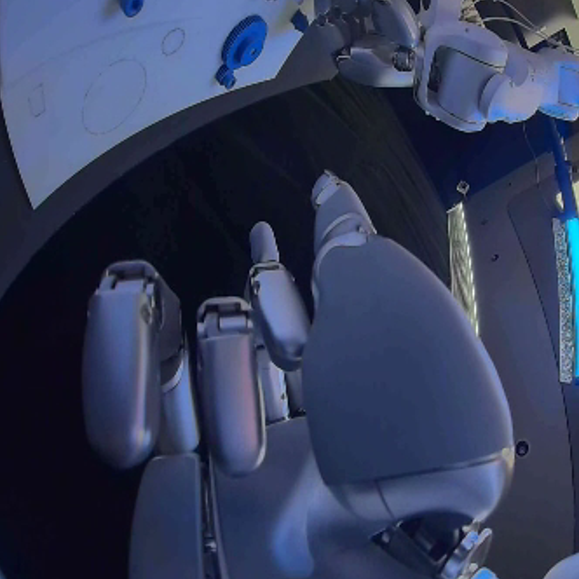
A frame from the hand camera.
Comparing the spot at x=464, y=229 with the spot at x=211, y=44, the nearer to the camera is the spot at x=211, y=44.
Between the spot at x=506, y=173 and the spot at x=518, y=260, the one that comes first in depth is the spot at x=518, y=260.
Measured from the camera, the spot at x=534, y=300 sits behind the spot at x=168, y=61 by 87.1 centimetres.
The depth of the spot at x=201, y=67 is 21.5 centimetres.
